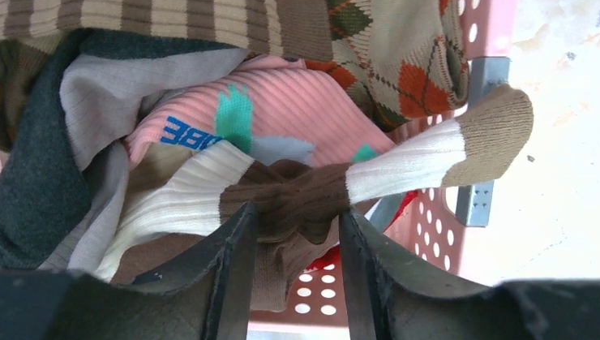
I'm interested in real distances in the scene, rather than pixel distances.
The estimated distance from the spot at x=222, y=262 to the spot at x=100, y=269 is 116 millimetres.
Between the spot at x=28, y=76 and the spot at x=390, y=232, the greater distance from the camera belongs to the spot at x=390, y=232.
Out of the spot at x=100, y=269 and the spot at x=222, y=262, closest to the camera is the spot at x=222, y=262.
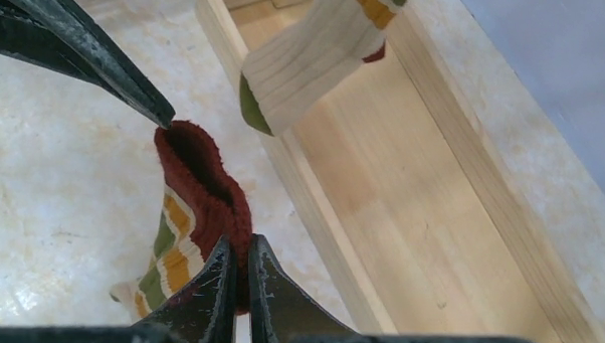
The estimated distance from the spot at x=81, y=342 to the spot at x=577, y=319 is 594 millimetres.
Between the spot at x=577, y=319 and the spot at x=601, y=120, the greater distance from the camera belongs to the spot at x=601, y=120.
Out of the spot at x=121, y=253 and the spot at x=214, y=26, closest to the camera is the spot at x=121, y=253.
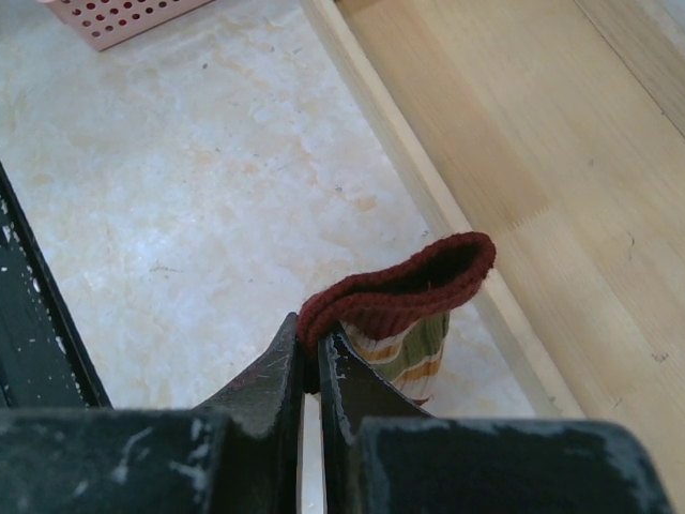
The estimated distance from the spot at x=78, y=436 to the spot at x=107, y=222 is 447 millimetres.
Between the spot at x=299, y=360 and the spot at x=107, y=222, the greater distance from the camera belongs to the spot at x=107, y=222.
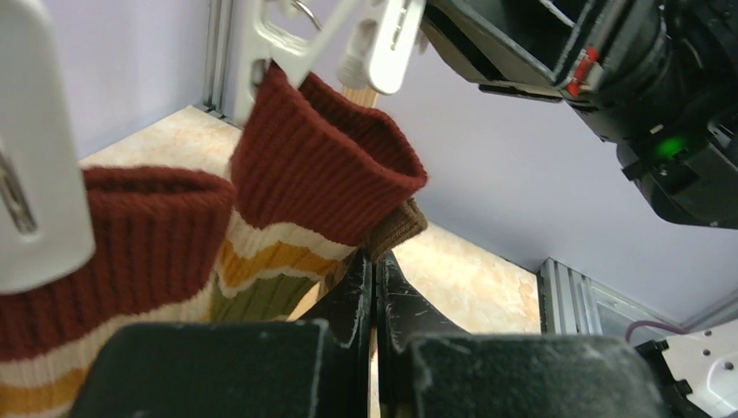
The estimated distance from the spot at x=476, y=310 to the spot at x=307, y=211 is 505 millimetres.
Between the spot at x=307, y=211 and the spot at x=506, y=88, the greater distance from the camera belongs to the spot at x=506, y=88.
